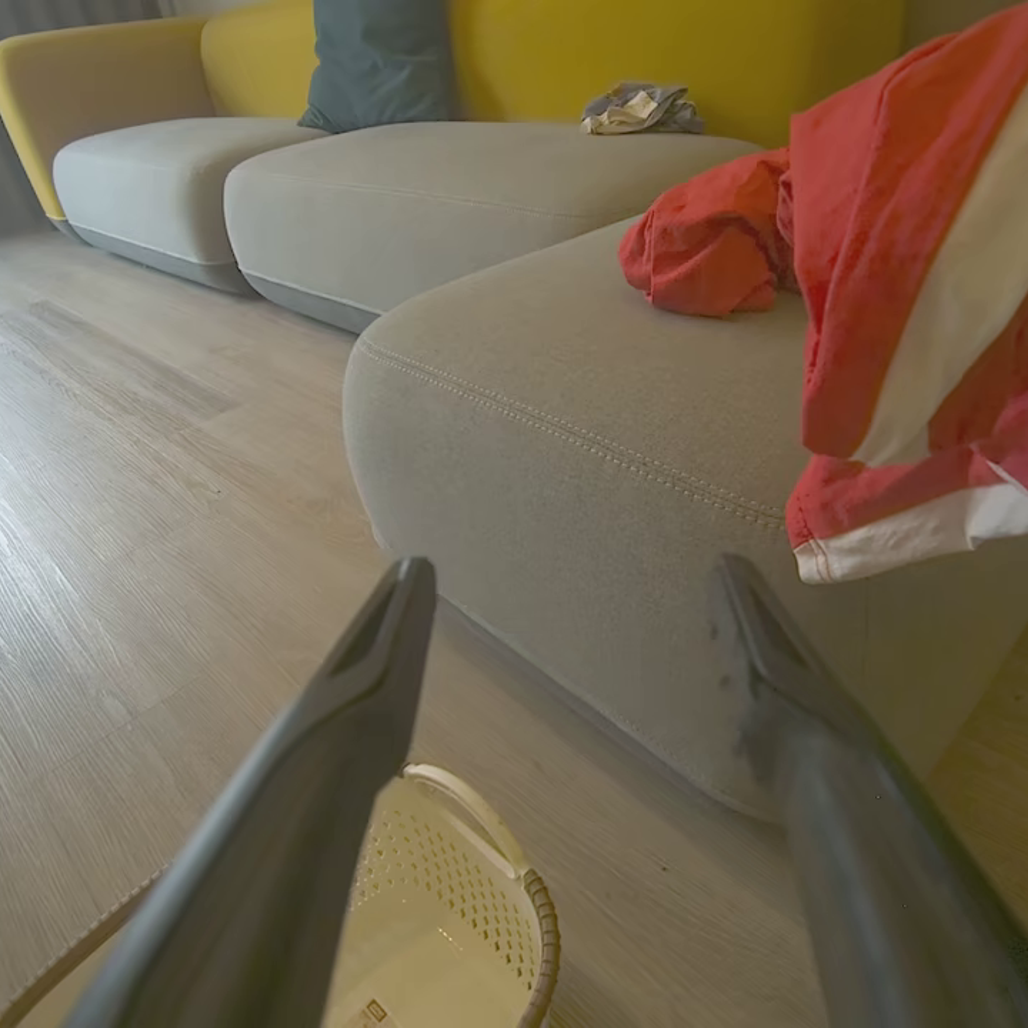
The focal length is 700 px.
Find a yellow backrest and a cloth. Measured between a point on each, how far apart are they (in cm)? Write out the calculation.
Yellow backrest: pixel (758, 54), depth ≈ 117.2 cm
Cloth: pixel (637, 109), depth ≈ 118.2 cm
Offset in the image plane ≈ 22.4 cm
Depth offset = 118.2 - 117.2 = 1.0 cm
Straight-line distance = sqrt(offset in the image plane^2 + depth offset^2) = sqrt(22.4^2 + 1.0^2) = 22.4 cm
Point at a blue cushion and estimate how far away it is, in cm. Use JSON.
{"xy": [384, 80], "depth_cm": 158.5}
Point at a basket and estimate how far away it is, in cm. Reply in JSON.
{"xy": [447, 951], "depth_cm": 50.6}
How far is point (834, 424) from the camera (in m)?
0.195
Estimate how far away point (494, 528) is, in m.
0.539
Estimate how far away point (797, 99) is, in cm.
115.6
